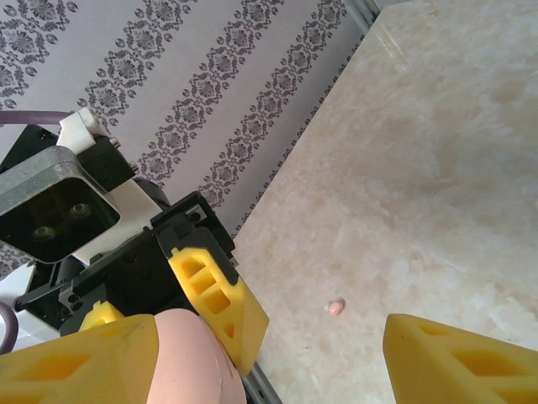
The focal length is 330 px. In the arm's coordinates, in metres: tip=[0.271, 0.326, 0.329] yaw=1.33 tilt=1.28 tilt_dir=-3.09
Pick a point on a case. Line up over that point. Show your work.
Case: at (197, 362)
Spot straight below the gripper: below the picture
Error right in the picture: about -0.047 m
Error up in the picture: about 0.001 m
Picture right, in the arm's axes = (cos(yaw), sin(yaw)) = (cos(1.33), sin(1.33)) = (0.238, 0.971)
Picture up, in the arm's axes = (-sin(yaw), cos(yaw)) = (-0.971, 0.238)
Move = error right * picture right + error up * picture up = -0.047 * (0.238, 0.971) + 0.001 * (-0.971, 0.238) = (-0.012, -0.045) m
Target = tip + move = (0.271, 0.326) + (-0.012, -0.045) = (0.259, 0.281) m
Distance to move = sqrt((-0.012)^2 + (-0.045)^2) = 0.047 m
Lined up already (within 0.02 m)? 0.047 >= 0.02, so no
